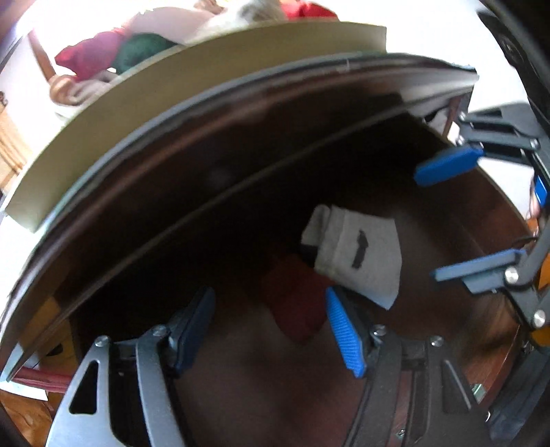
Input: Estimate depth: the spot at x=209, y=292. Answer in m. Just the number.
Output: 0.121
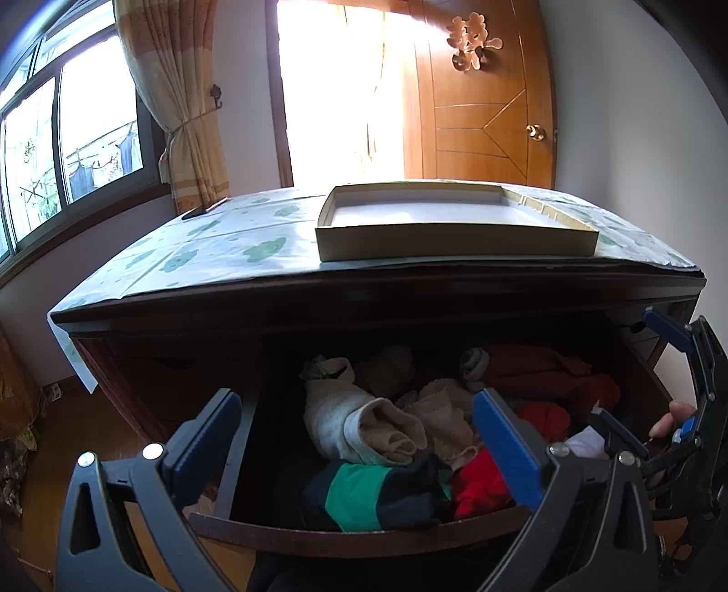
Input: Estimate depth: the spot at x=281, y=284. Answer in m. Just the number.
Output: 0.181
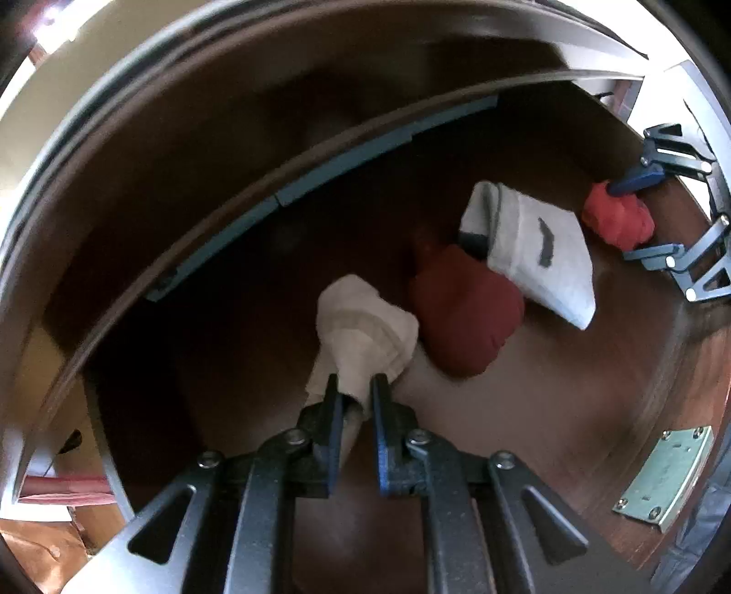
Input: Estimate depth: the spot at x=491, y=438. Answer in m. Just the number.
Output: 0.145
